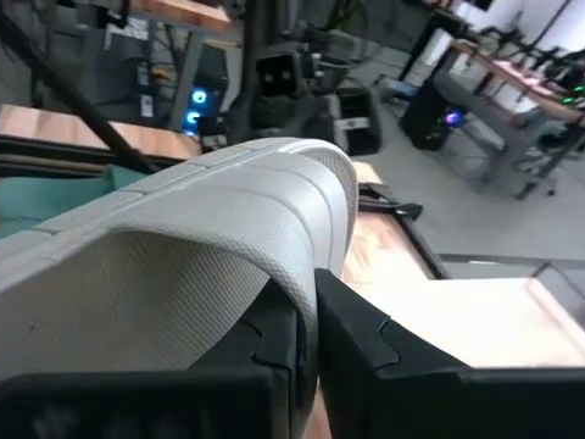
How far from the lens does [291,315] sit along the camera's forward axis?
78mm

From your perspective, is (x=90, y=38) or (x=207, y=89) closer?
(x=207, y=89)

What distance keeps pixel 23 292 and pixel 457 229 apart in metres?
3.032

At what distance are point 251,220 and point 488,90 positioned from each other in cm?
442.5

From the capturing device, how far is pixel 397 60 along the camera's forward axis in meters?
4.865

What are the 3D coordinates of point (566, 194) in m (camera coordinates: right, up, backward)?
(2.809, 0.258, -4.186)

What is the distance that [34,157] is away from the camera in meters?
0.564

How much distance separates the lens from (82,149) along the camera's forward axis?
60.5 cm

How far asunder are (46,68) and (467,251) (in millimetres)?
2682

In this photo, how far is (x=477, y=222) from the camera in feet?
10.057

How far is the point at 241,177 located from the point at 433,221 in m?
2.876

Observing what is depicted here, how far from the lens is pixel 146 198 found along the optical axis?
0.362ft

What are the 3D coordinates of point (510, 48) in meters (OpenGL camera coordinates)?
(2.041, 1.610, -3.788)

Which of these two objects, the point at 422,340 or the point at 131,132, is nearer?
the point at 422,340

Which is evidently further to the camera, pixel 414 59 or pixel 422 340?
pixel 414 59

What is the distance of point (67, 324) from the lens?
0.109m

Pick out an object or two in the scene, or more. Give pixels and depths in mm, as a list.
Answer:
- pale slide (288,287): 85 mm

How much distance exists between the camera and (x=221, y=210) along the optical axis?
0.336 feet
